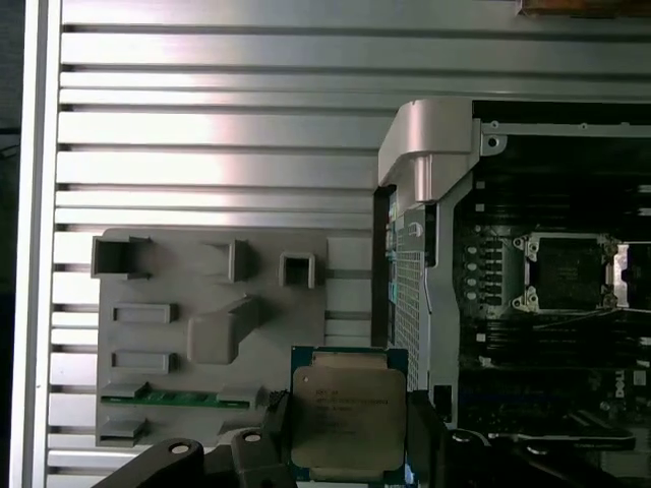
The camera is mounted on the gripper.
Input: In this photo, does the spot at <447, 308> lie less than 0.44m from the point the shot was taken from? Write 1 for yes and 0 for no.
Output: 1
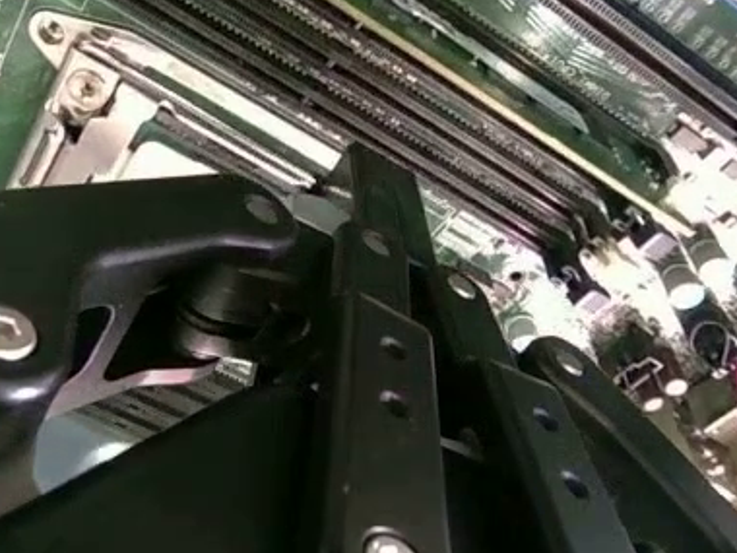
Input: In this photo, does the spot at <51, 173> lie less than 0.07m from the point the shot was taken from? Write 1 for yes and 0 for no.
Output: 0
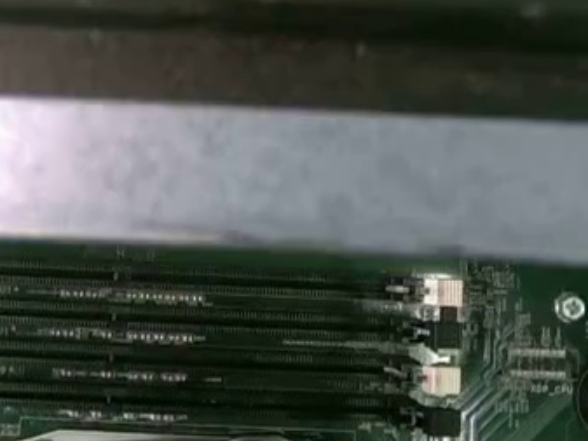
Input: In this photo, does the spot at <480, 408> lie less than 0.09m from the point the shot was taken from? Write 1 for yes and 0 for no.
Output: 0
